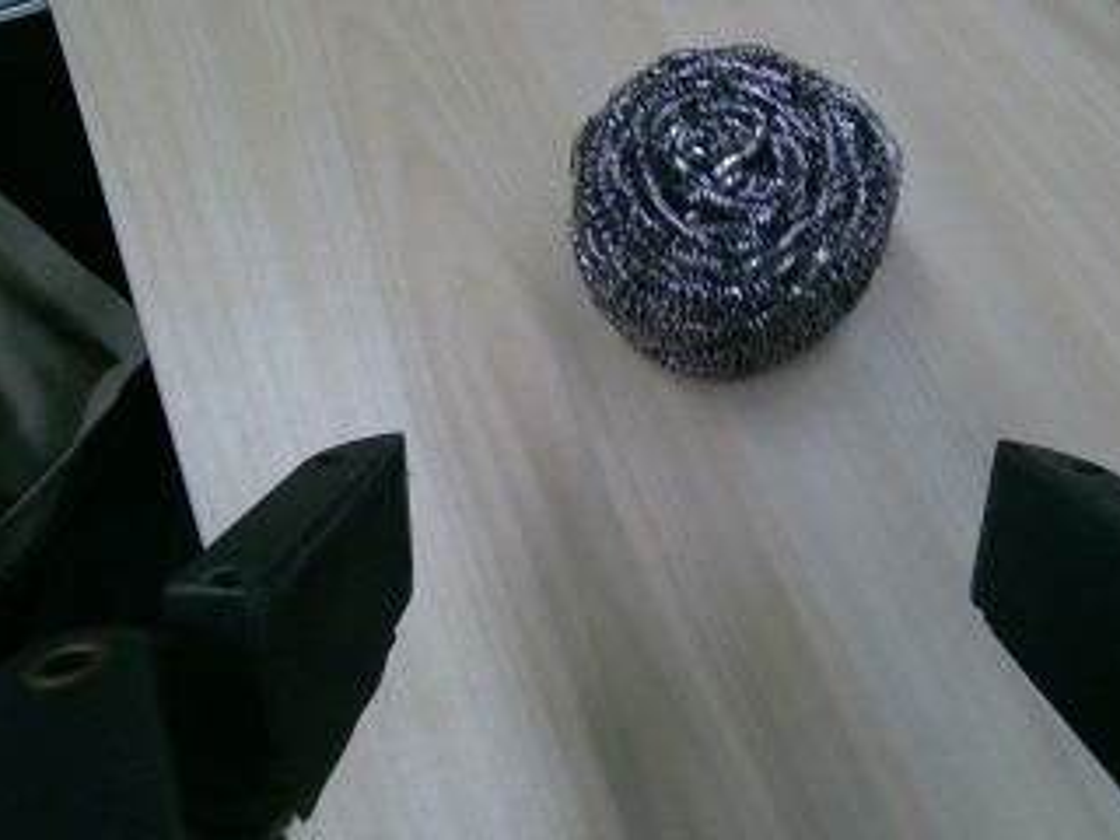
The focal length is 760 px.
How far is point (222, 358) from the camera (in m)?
0.16
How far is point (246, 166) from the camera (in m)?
0.18
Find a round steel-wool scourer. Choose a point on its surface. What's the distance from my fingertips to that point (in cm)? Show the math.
Where the fingertips would meet: at (678, 464), depth ≈ 11.2 cm
Round steel-wool scourer: at (736, 155), depth ≈ 12.9 cm
Forward = object depth - fingertip depth = 12.9 - 11.2 = 1.7 cm
Right of the fingertips ≈ 1.1 cm
Down from the fingertips ≈ -5.1 cm
Total distance = √(forward² + right² + down²) = √(1.7² + 1.1² + (-5.1)²) = 5.5 cm
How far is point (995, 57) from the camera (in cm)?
18.0
